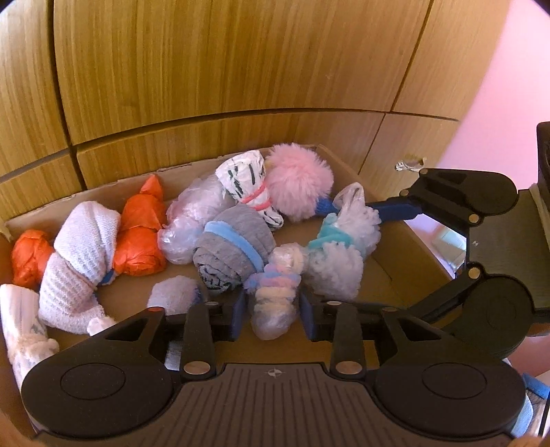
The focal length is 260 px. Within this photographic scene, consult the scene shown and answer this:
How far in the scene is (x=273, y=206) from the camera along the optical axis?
0.625 ft

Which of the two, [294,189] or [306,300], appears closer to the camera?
[306,300]

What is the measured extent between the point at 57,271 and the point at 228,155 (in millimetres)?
160

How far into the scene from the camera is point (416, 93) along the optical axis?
0.859 ft

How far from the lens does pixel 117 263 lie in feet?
0.466

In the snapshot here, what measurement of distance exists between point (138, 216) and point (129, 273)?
40 millimetres

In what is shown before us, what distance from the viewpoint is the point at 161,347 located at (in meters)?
0.074

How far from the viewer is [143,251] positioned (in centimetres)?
14.6

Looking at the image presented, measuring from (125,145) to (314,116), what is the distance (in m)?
0.170

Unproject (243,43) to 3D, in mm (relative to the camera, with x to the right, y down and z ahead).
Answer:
(-21, -127, 141)

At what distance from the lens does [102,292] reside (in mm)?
142

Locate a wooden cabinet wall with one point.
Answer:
(241, 69)

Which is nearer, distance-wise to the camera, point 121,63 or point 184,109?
point 121,63

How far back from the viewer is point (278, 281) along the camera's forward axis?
125 millimetres

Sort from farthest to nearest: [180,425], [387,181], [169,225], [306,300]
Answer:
1. [387,181]
2. [169,225]
3. [306,300]
4. [180,425]

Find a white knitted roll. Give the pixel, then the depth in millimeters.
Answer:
(79, 261), 122 millimeters

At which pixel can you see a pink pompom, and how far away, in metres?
(299,186), 0.189 metres

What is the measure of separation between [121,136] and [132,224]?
0.207 ft

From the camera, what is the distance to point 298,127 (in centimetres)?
22.9

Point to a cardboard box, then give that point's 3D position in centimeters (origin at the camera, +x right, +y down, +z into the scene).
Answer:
(409, 241), at (10.4, 1.1, 17.7)

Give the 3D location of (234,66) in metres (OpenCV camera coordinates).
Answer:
(-0.029, -0.113, 0.153)
